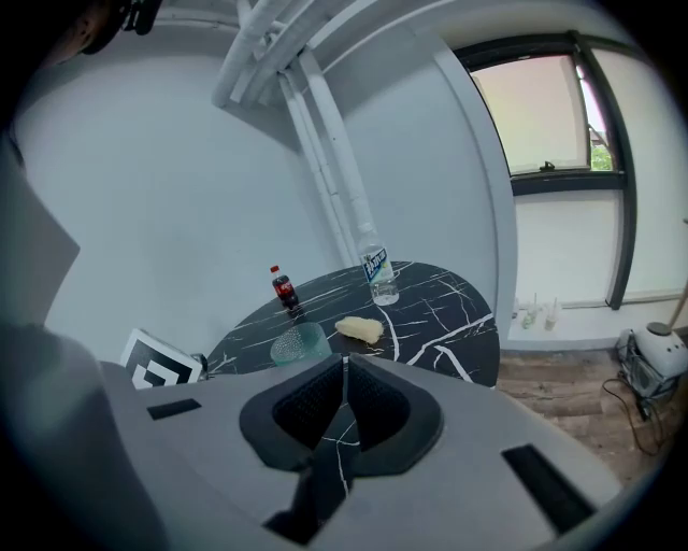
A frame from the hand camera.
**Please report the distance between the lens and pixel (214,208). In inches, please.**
25.9 in from the camera.

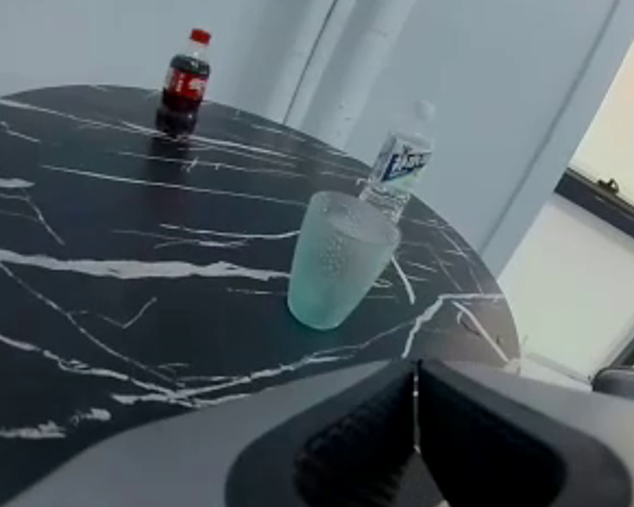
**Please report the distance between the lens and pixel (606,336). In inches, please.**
46.3 in from the camera.

